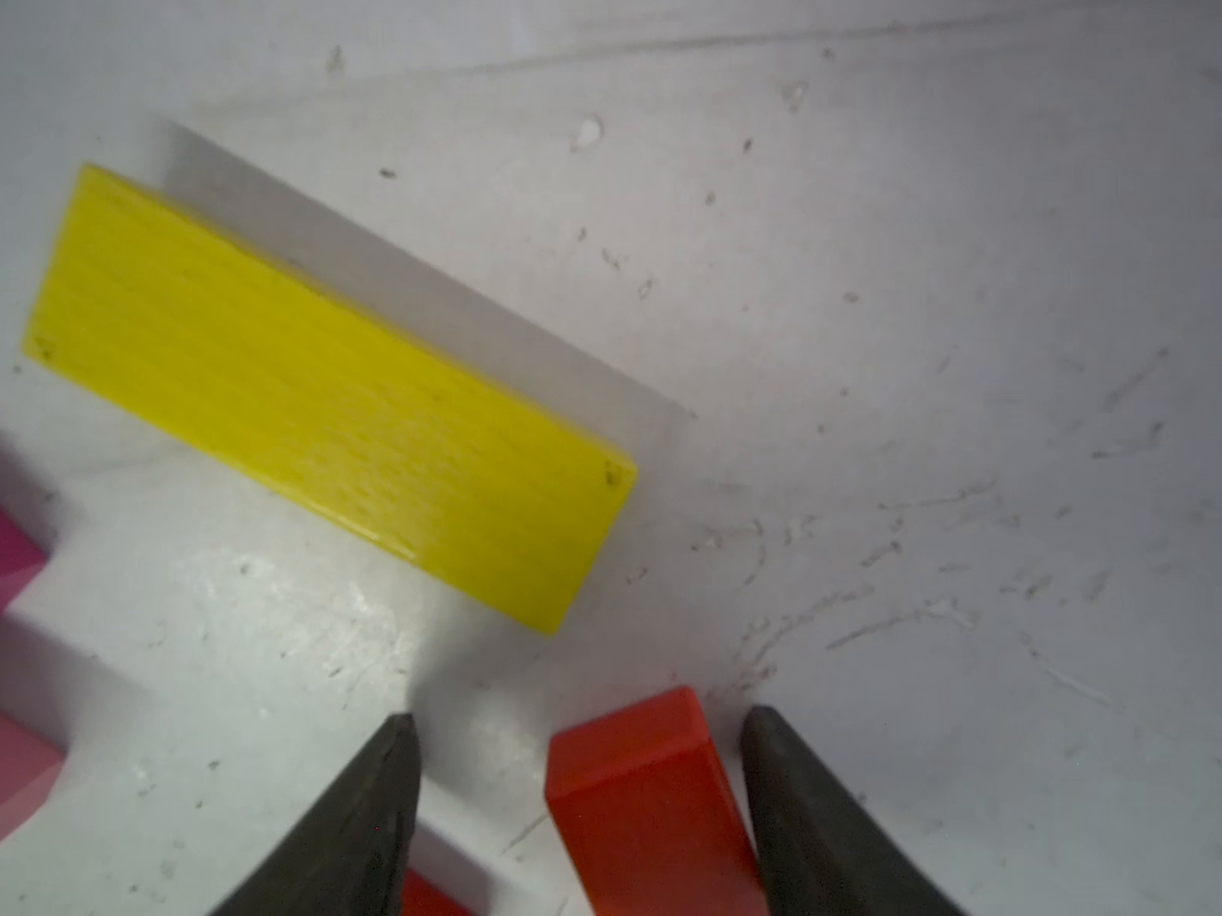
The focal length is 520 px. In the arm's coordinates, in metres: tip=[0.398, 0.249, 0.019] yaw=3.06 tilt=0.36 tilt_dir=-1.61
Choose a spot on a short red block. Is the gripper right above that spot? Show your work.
Short red block: at (643, 791)
Going straight down, the gripper lands at: (577, 741)
Gap right in the image ≈ 0.010 m
Gap up in the image ≈ -0.001 m
Image right, in the arm's axes = (cos(yaw), sin(yaw)) = (cos(3.06), sin(3.06)) = (-0.997, 0.082)
Image up, in the arm's axes = (-sin(yaw), cos(yaw)) = (-0.082, -0.997)
Move = gap right · image right + gap up · image up = 0.010 · (-0.997, 0.082) + (-0.001) · (-0.082, -0.997) = (-0.010, 0.002) m
New position = tip + move = (0.398, 0.249) + (-0.010, 0.002) = (0.388, 0.251) m
Distance to move = √((-0.010)² + 0.002²) = 0.010 m
Lined up (within 0.02 m)? 0.010 < 0.02, so yes
